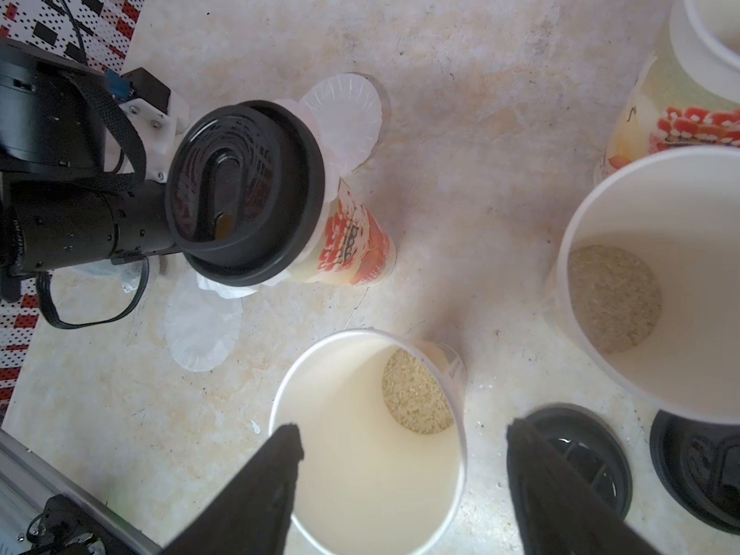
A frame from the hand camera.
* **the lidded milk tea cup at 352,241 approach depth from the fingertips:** 5.2 inches
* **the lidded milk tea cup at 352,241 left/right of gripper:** left
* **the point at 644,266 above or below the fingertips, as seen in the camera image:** above
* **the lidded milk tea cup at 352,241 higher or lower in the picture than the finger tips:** higher
